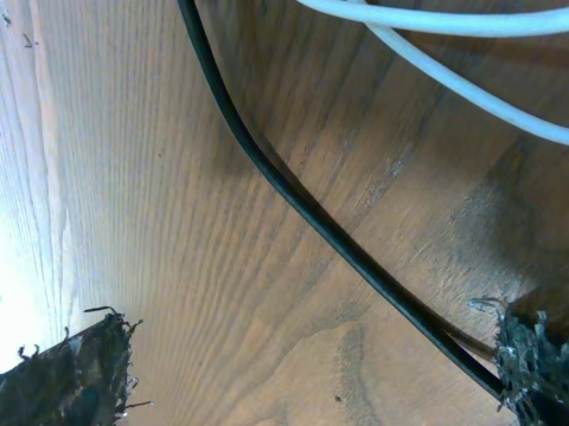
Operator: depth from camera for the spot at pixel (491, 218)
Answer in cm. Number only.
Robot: 7.8
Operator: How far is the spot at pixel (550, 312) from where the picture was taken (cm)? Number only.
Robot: 7.8
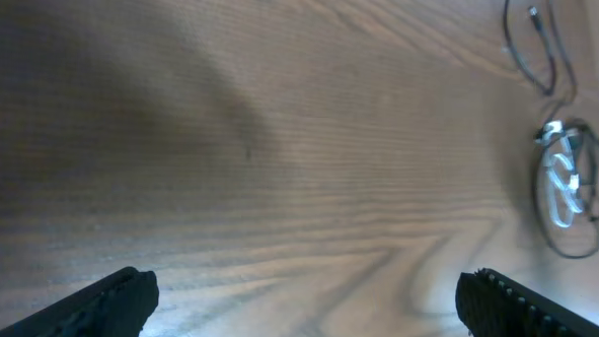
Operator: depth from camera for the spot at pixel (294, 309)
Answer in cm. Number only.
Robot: 20.4
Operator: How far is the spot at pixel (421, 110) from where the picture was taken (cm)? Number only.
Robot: 31.2
